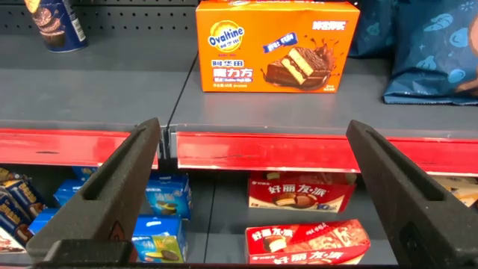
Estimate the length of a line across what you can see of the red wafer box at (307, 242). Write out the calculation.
Real span ≈ 24.2 cm
Opposite edges: (246, 242), (370, 242)
Apparent span = 370 - 246 = 124 px
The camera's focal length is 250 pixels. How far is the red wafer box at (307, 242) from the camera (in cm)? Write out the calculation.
Depth = focal length * real span / apparent span = 250 * 24.2 / 124 = 48.8 cm
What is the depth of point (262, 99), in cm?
31.2
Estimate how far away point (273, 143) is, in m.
0.266
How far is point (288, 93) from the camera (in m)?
0.326
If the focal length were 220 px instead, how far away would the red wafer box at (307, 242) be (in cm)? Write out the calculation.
Depth = focal length * real span / apparent span = 220 * 24.2 / 124 = 42.9 cm
